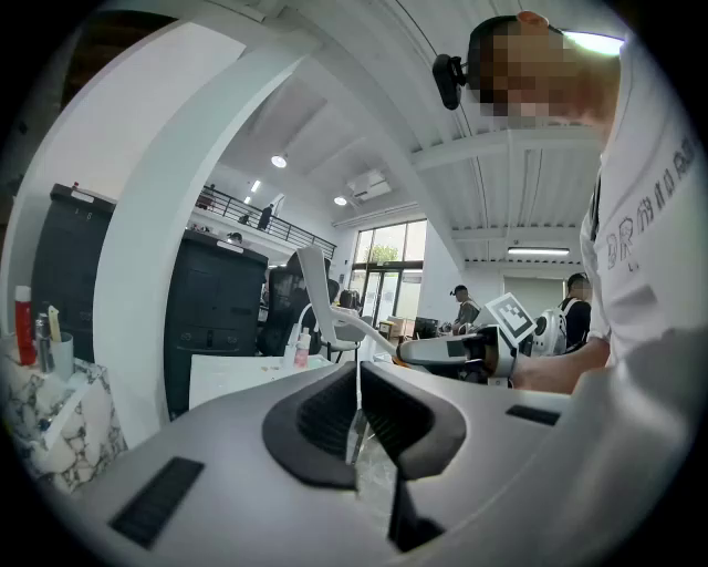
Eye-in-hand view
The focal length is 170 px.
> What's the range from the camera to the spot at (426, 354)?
0.17 m
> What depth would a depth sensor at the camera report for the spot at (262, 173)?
4.70 m
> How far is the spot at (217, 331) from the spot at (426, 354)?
0.90 m
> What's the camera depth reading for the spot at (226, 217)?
4.26 m
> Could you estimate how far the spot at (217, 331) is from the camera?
0.65 m
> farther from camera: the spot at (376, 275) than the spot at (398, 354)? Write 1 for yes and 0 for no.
1
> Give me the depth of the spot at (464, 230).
2.76 m
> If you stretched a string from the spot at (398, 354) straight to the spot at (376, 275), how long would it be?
6.31 m
